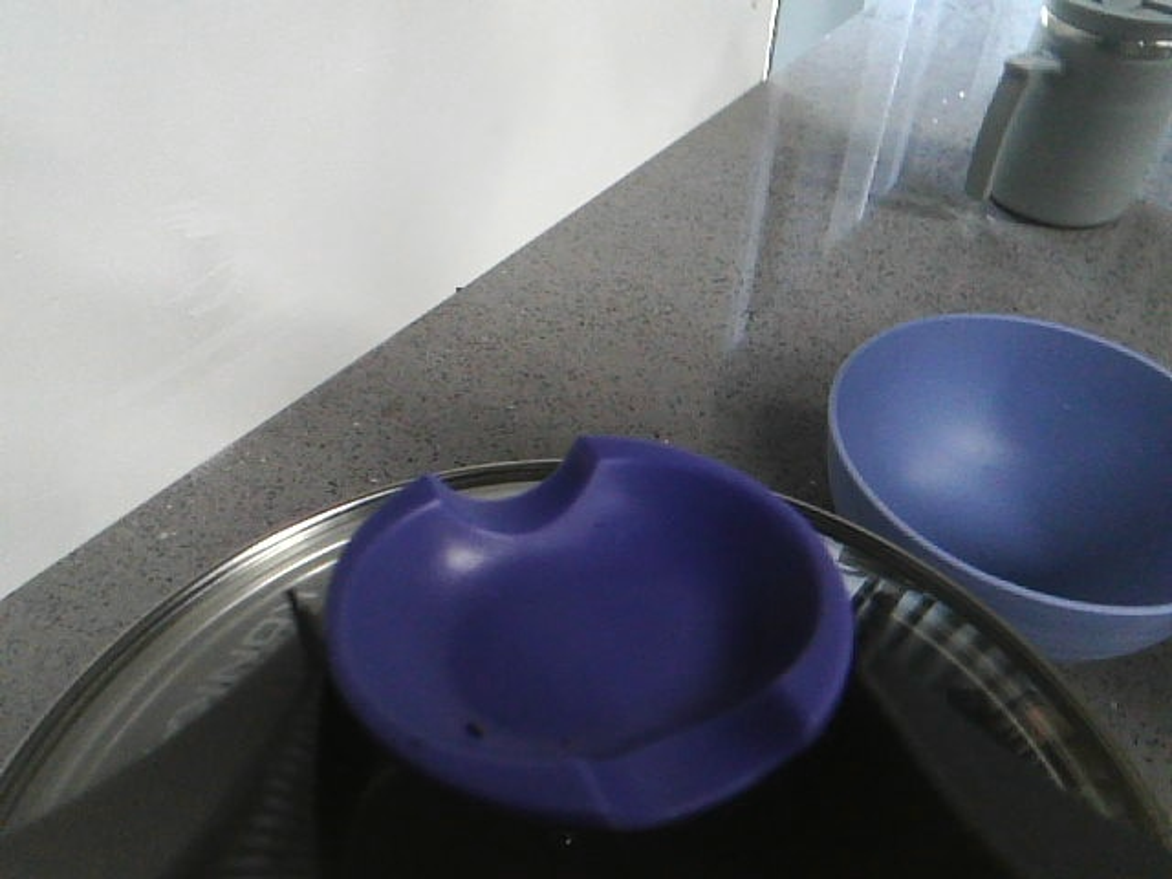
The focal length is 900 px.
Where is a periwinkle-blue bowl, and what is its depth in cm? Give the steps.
Pixel: (605, 645)
Opposite edges: (346, 550), (835, 703)
Apparent span = sqrt((835 - 346)^2 + (703 - 550)^2) = 512 px
Physical span ≈ 5.4 cm
Distance from the camera = focal length * physical span / apparent span = 900 * 5.4 / 512 = 9.5 cm
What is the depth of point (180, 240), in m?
0.342
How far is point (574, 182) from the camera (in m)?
0.558
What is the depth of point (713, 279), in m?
0.515
